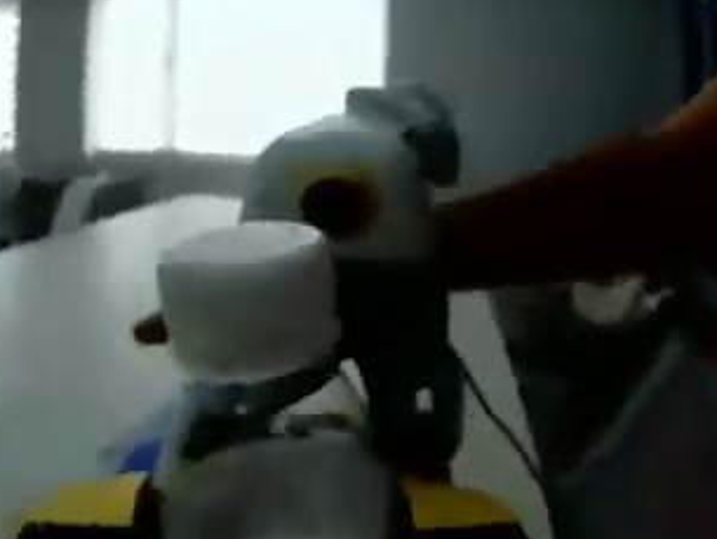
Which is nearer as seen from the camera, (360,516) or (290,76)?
(360,516)

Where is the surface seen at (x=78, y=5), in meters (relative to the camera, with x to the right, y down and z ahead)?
(-1.648, -1.655, 2.408)

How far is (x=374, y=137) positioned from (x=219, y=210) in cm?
174.6

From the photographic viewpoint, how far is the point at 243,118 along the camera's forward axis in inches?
99.04

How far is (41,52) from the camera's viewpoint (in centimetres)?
250.9

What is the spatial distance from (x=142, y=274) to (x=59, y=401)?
54.1cm

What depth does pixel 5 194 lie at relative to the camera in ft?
6.832

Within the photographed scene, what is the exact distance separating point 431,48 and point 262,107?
3.041 feet

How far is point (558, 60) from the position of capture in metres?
2.189

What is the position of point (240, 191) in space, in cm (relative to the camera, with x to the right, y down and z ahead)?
(-61.9, -41.6, 258.3)

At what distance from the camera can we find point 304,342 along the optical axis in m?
0.078

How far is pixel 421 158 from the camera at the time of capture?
7.38 inches

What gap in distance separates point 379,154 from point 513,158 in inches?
93.16

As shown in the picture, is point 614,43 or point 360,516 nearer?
point 360,516

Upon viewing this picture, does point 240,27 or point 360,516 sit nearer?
point 360,516

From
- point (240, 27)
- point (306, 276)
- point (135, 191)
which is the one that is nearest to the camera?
point (306, 276)

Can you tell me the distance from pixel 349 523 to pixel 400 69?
247.3 cm

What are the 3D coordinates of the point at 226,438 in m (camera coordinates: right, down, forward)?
(-0.022, 0.029, 0.080)

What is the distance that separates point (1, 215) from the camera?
6.802ft

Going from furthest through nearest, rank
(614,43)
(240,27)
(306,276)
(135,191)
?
(135,191) > (240,27) > (614,43) > (306,276)

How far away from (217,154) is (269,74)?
515mm

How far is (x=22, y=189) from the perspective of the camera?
216.2cm

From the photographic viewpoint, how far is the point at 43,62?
8.280 feet
